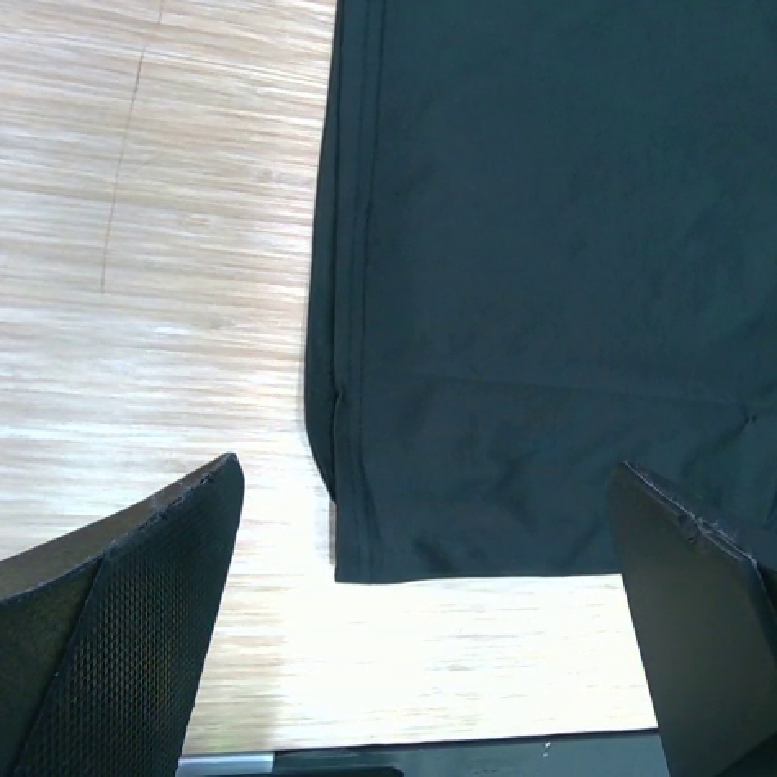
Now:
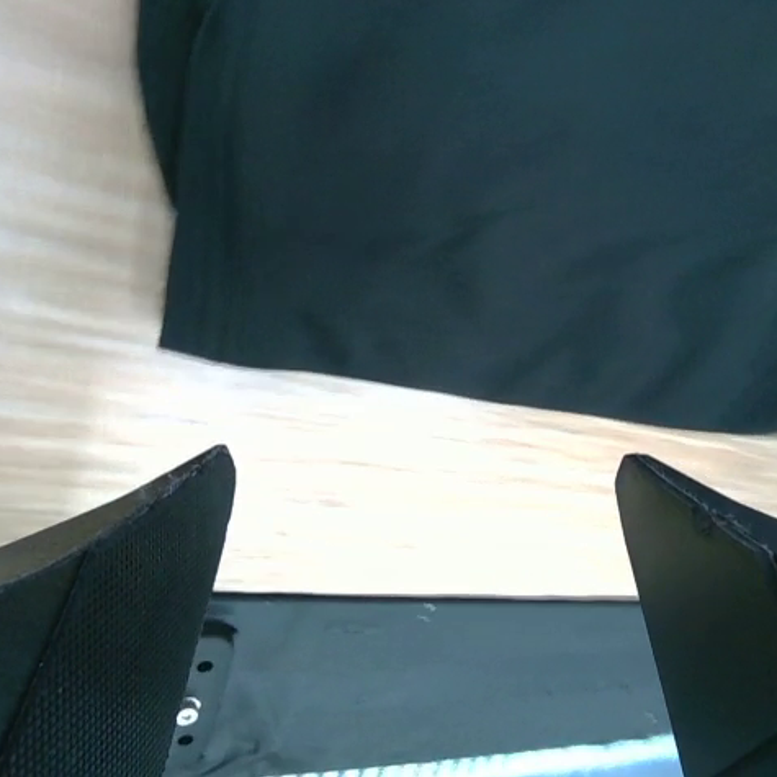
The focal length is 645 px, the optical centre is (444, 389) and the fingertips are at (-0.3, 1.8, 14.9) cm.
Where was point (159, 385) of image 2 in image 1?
[336, 604]
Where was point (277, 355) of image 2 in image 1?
[406, 573]
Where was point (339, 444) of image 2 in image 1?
[454, 624]
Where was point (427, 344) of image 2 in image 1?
[502, 546]
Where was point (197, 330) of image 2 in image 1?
[357, 566]
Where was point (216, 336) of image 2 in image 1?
[368, 568]
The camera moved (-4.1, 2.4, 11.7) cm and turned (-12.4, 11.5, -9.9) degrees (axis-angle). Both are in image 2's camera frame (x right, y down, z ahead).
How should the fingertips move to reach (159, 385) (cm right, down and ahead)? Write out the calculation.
Same point in image 1: (336, 604)
Lens distortion: too large to triangulate
Depth by eye ≈ 20.7 cm
Right of the camera = (x − centre x) × depth ÷ focal length = (159 − 444) × 20.7 ÷ 645 = -9.1 cm
Down from the camera = (y − centre y) × depth ÷ focal length = (385 − 389) × 20.7 ÷ 645 = -0.1 cm
From the fingertips = (right, down, depth) − fingertips = (-9.1, -0.1, 20.7) − (-0.3, 1.8, 14.9) = (-8.8, -1.9, 5.8) cm
Would closing now pinch that exact spot? no
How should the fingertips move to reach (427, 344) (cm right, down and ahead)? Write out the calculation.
Same point in image 1: (502, 546)
Lens distortion: small
Corrected for the turn = (502, 546) rotated by (12.4, -11.5, 9.9) degrees = (357, 400)
Disparity in x = 357 − 427 = -70 px
Pixels from centre = 357 − 444 = -87 px
Depth = (focal length × move right − pixels from centre × move ahead) ÷ disparity = (645 × (-4.1) − (-87) × 11.7) ÷ (-70) = (-2644.5 − (-1017.9)) ÷ (-70) = -1626.6 ÷ (-70) = 23.2 cm
Right of the camera = (x − centre x) × depth ÷ focal length = (427 − 444) × 23.2 ÷ 645 = -0.6 cm
Down from the camera = (y − centre y) × depth ÷ focal length = (344 − 389) × 23.2 ÷ 645 = -1.6 cm
From the fingertips = (right, down, depth) − fingertips = (-0.6, -1.6, 23.2) − (-0.3, 1.8, 14.9) = (-0.3, -3.4, 8.3) cm
Would closing now pinch that exact spot? no
